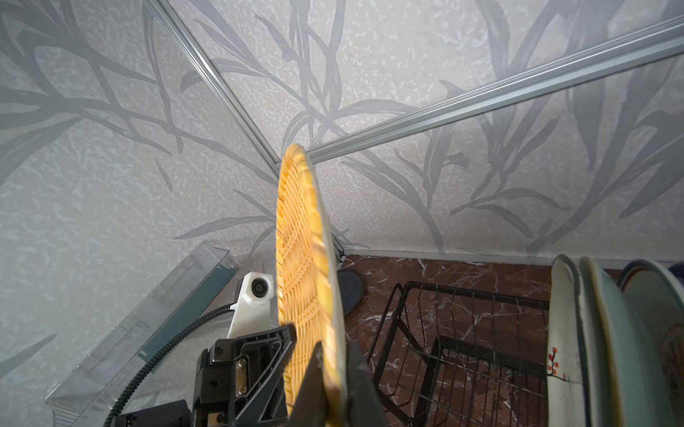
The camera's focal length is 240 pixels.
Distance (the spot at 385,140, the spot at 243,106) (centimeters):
43
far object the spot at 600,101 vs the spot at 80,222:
spot at 80,222
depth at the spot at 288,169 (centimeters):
16
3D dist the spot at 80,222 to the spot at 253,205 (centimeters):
36
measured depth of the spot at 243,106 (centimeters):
68
